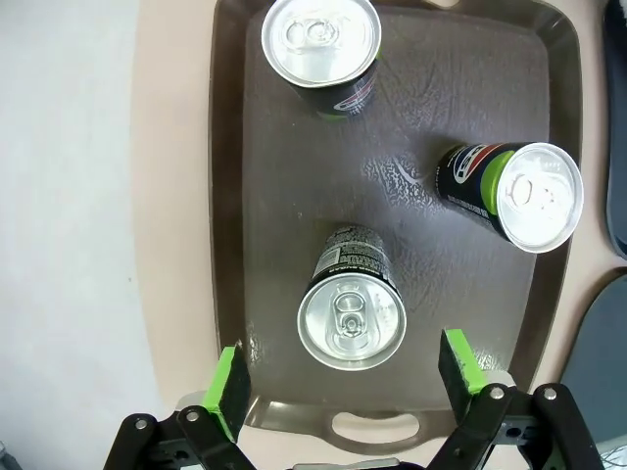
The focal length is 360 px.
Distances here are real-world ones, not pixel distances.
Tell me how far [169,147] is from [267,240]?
0.369ft

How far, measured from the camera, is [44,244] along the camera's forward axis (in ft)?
1.03

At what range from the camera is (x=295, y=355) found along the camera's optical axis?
31.1cm

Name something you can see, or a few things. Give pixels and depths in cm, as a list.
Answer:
- brown tray (295,196): 27.8 cm

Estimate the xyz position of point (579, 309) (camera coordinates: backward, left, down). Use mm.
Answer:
(-278, -274, 68)

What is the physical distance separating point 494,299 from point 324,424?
0.21m

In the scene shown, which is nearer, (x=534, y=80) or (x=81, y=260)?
(x=534, y=80)

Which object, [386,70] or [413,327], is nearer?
[386,70]

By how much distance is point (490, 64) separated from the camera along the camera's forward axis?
0.24 m

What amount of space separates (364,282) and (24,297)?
415mm

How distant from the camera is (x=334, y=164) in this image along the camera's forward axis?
270 millimetres

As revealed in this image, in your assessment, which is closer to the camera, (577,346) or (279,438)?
(577,346)

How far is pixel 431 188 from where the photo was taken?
10.70 inches

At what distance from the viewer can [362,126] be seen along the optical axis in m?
0.26

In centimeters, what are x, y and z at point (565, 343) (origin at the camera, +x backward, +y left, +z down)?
(-28.7, -26.7, 10.4)

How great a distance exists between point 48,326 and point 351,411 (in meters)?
0.37

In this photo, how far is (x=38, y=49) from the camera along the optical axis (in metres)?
0.27

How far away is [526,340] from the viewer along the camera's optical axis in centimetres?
29.4
